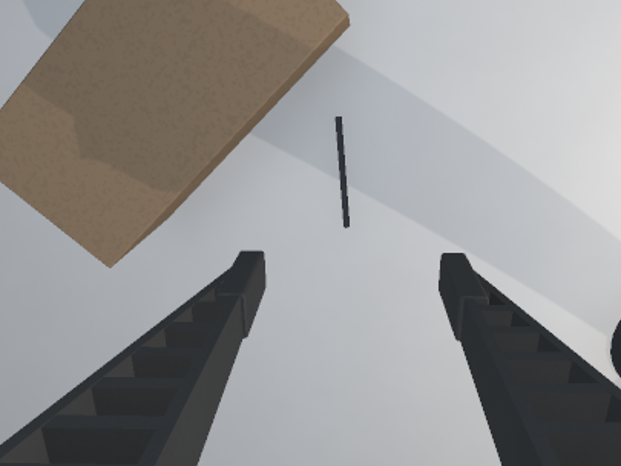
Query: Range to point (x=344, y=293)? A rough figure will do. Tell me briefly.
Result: In this image, the depth of point (x=344, y=293) is roughly 300 millimetres.
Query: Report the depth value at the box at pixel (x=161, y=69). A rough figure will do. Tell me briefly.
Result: The box at pixel (x=161, y=69) has a depth from the camera of 186 millimetres.
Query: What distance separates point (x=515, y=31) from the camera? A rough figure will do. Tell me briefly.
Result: The estimated depth of point (x=515, y=31) from the camera is 225 millimetres.
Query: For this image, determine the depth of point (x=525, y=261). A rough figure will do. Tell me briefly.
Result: Seen from the camera, point (x=525, y=261) lies at a depth of 278 millimetres.
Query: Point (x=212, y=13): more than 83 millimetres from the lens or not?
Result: yes
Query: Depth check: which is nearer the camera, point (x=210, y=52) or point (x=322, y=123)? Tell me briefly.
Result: Depth-wise, of point (x=210, y=52) and point (x=322, y=123), the nearer is point (x=210, y=52).
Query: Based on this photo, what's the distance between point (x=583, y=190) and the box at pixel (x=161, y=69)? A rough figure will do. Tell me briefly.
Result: The distance of point (x=583, y=190) from the box at pixel (x=161, y=69) is about 246 millimetres.
